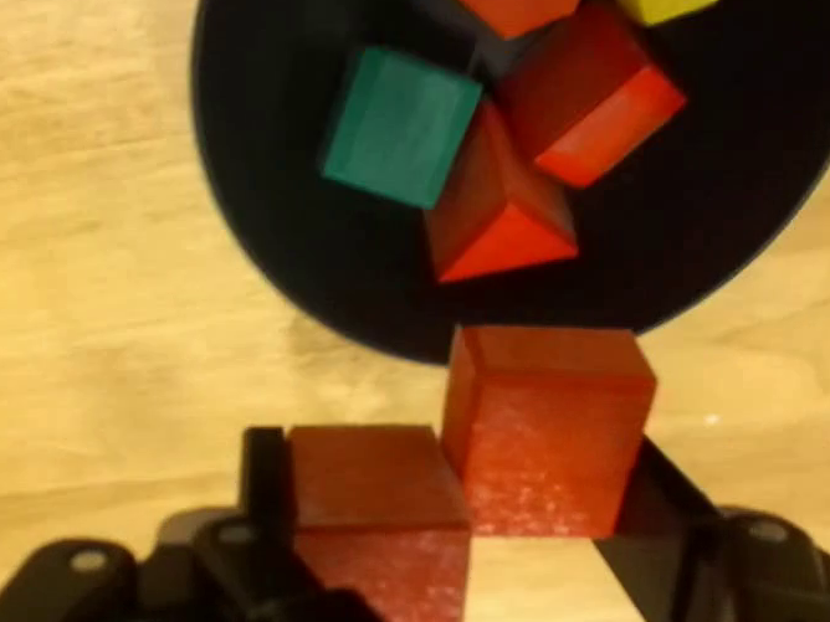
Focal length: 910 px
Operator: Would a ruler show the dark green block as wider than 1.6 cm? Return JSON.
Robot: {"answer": true}
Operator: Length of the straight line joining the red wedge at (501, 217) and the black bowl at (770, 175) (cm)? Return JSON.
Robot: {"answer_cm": 7.5}
